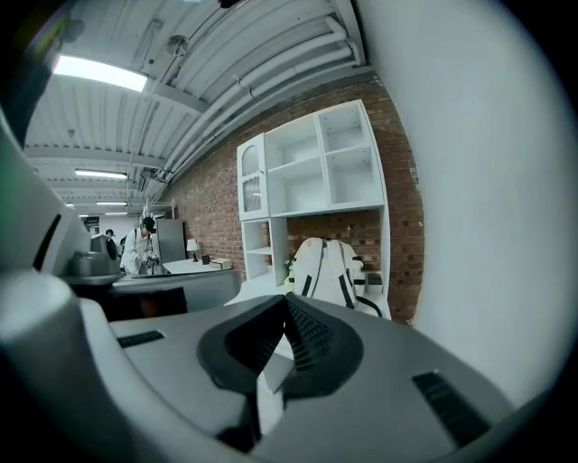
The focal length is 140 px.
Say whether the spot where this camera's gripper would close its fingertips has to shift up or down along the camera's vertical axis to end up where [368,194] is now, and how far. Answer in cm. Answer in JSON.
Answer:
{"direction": "up", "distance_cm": 28.2}

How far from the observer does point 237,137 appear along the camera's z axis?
152.3 centimetres

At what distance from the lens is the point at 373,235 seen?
0.874 meters

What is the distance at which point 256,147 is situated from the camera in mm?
945

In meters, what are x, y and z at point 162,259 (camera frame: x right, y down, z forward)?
(-2.211, 0.529, 1.909)

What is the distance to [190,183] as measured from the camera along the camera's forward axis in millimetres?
2257

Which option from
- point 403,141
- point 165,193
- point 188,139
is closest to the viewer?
point 403,141

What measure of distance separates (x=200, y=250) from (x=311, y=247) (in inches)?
83.04

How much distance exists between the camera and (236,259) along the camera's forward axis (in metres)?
1.597

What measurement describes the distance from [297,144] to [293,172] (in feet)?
1.048

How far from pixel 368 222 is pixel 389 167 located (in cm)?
41.8

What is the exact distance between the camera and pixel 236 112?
130.1cm

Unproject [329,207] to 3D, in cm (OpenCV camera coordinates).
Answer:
(23.3, -12.0, 73.0)

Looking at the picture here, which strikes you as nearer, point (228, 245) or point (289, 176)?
point (289, 176)

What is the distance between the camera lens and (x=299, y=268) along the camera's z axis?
705 mm

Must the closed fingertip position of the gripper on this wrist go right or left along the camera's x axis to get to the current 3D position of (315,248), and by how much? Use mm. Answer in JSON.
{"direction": "right", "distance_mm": 169}

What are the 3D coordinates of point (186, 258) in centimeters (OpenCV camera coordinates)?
(-199.3, 57.4, 234.6)

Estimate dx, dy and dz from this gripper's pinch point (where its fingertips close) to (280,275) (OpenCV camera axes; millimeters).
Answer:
(-40, 290, 883)

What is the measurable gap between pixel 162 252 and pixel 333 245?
2772 mm

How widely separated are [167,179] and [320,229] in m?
3.582

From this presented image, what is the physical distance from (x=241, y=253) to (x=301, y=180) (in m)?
1.051

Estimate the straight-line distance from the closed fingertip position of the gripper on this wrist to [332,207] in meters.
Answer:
0.689

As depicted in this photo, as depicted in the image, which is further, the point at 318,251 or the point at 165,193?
the point at 165,193

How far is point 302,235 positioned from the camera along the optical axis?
3.779 ft

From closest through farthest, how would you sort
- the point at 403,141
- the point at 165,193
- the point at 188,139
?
the point at 403,141
the point at 188,139
the point at 165,193

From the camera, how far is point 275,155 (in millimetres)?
1039

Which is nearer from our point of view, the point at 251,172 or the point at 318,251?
the point at 318,251
